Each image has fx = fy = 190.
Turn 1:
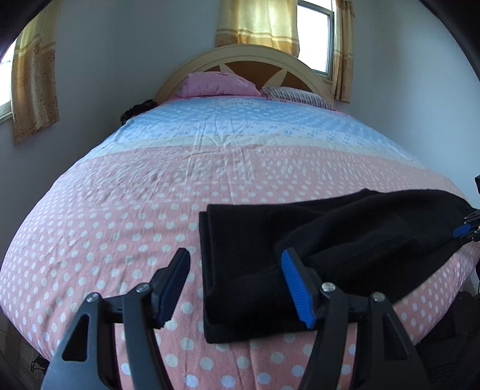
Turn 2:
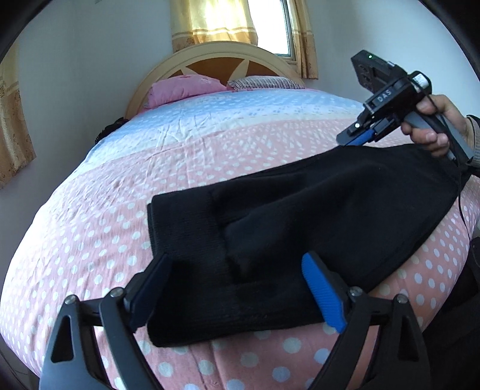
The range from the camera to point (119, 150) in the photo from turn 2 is 385 mm.
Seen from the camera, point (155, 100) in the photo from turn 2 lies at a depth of 1109 mm.
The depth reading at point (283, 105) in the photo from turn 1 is 1015 mm.
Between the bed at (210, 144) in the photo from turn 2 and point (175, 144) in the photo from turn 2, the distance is 81 mm.
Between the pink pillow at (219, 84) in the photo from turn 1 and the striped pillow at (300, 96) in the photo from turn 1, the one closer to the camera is the pink pillow.
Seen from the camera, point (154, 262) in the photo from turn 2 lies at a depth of 93 mm.
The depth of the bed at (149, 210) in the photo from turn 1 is 199 mm.
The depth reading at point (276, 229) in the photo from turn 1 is 166 mm.
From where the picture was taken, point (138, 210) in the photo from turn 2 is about 184 mm away.
